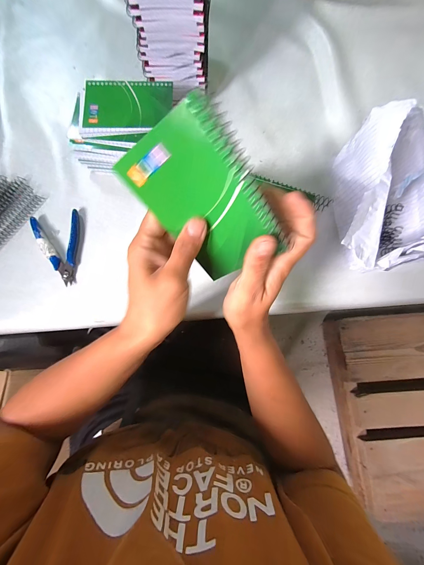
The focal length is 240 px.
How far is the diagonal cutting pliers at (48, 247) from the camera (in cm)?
36.1
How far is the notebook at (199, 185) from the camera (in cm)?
19.1
